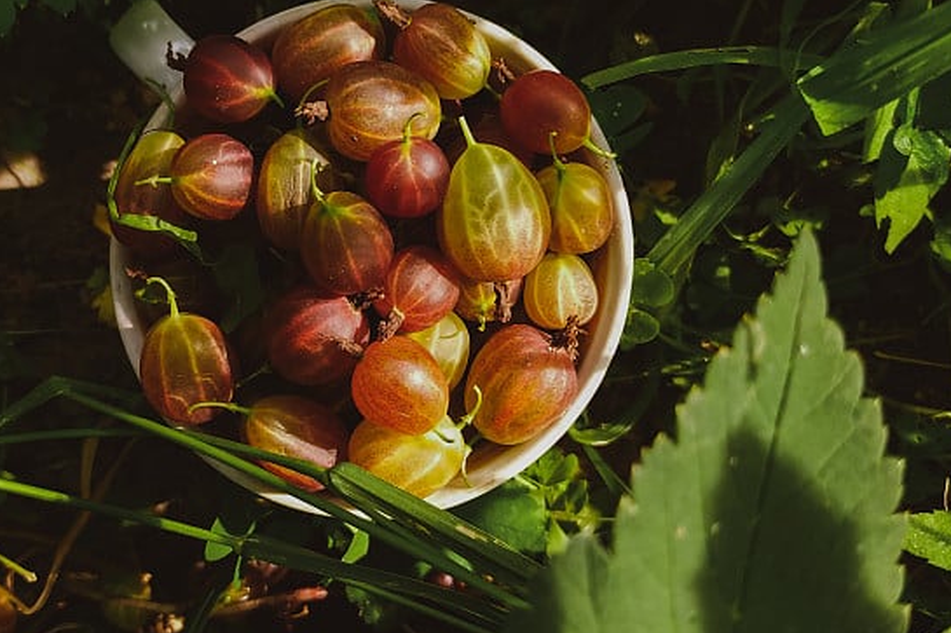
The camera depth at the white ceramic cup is 239 millimetres.
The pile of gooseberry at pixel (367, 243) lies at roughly 216 millimetres from the camera.
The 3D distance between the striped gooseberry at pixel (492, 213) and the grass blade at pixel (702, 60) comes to 57 millimetres.
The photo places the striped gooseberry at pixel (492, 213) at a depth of 217 millimetres.
